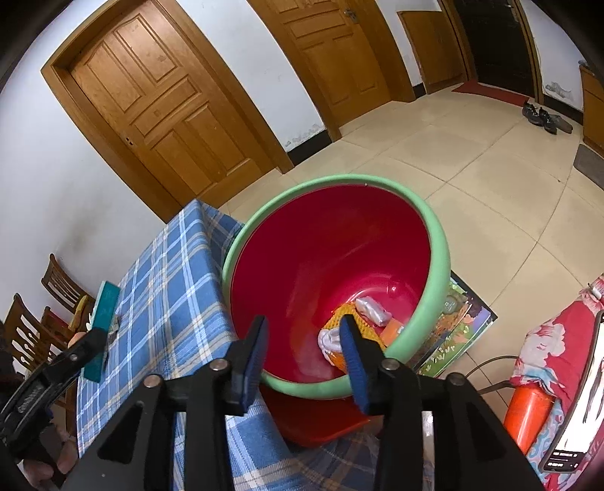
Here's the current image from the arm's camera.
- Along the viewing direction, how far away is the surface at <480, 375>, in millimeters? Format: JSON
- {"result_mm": 426}
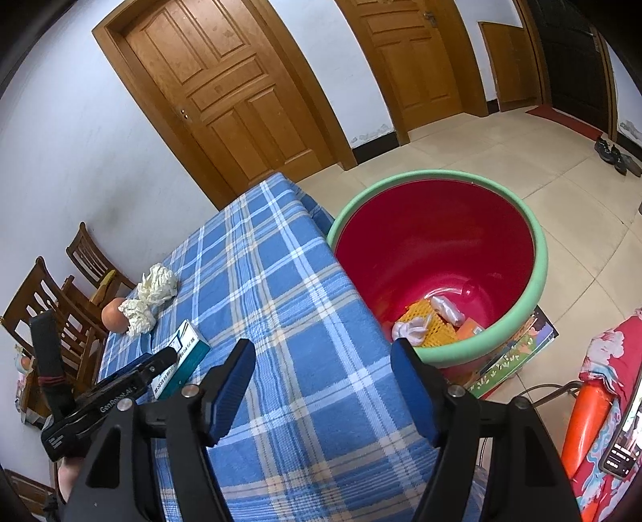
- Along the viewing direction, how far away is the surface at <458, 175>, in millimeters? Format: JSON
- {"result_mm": 255}
